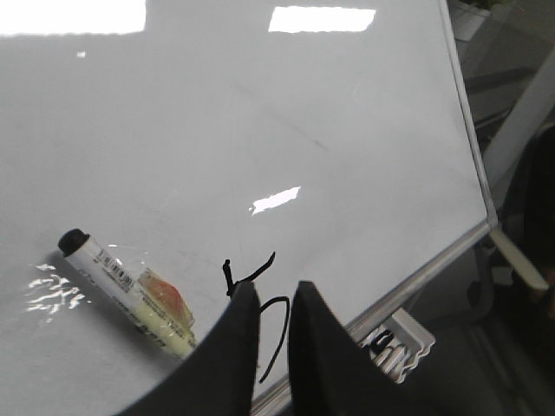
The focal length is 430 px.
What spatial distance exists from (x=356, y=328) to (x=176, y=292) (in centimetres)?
18.4

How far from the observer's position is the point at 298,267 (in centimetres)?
34.2

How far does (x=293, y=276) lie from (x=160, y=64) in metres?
0.182

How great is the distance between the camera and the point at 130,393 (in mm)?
243

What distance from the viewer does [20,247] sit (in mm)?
214

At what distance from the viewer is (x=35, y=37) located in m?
0.226

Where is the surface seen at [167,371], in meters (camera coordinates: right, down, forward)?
(-0.067, 0.109, 0.260)

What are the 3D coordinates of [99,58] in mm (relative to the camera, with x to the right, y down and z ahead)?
(-103, -76, 249)

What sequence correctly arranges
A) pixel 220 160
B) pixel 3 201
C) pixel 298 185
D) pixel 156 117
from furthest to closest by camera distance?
pixel 298 185 → pixel 220 160 → pixel 156 117 → pixel 3 201

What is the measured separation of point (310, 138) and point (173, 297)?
0.180 m

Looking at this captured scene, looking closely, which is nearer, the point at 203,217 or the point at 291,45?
the point at 203,217

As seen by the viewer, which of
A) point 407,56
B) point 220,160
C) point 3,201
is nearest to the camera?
point 3,201

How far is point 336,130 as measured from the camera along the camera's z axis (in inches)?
15.34

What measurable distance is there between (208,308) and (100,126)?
133 millimetres

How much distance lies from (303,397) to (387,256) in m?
0.347

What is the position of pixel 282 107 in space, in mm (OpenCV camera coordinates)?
(3, -67, 346)

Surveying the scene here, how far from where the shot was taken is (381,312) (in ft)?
1.314

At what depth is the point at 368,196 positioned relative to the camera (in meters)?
0.413

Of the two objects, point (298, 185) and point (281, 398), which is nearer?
point (281, 398)

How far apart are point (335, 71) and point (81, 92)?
0.759ft

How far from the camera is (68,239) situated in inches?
8.22

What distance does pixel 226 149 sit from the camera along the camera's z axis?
0.304m

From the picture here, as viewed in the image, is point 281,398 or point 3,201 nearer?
point 3,201
